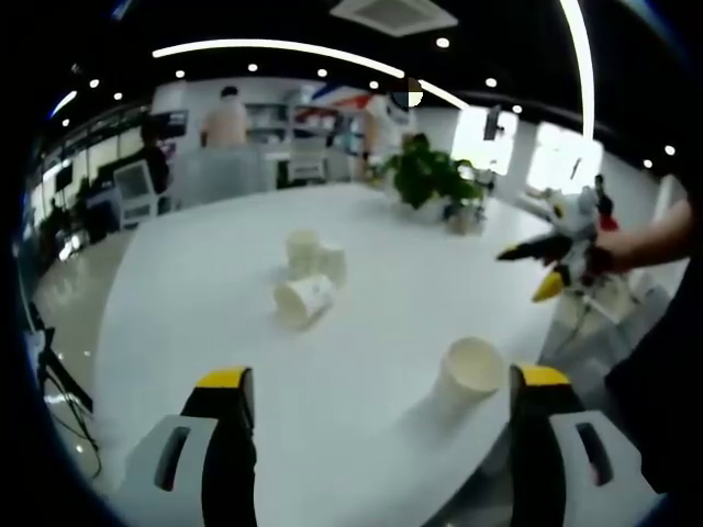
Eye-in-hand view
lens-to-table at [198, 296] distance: 357 millimeters.
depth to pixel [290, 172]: 2581 millimeters.
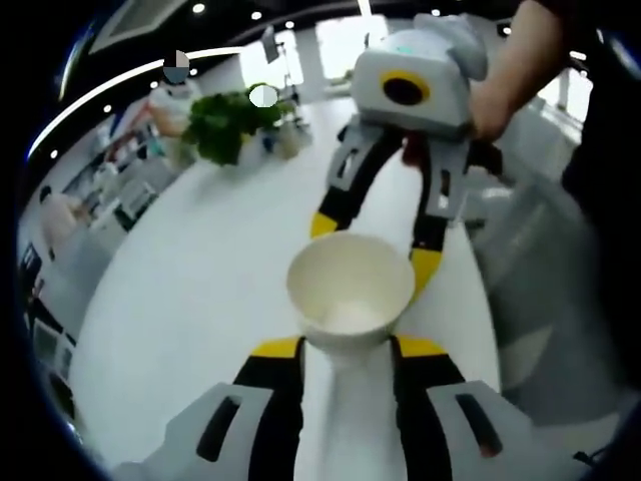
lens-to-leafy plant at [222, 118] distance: 429 millimeters.
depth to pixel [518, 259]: 212 millimeters.
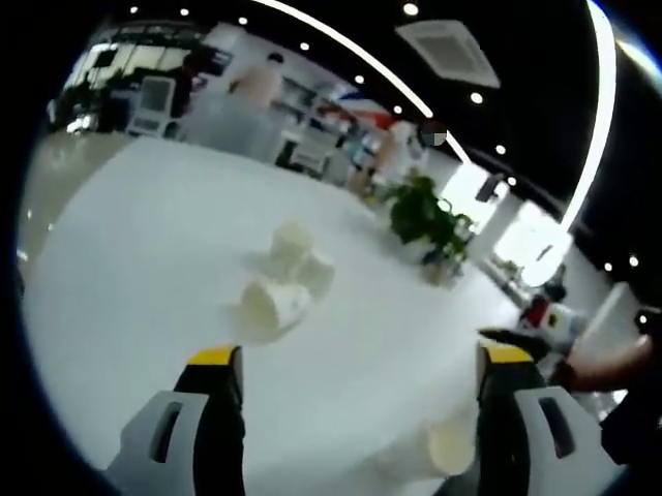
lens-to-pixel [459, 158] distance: 5365 millimeters.
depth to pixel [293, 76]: 3472 millimeters.
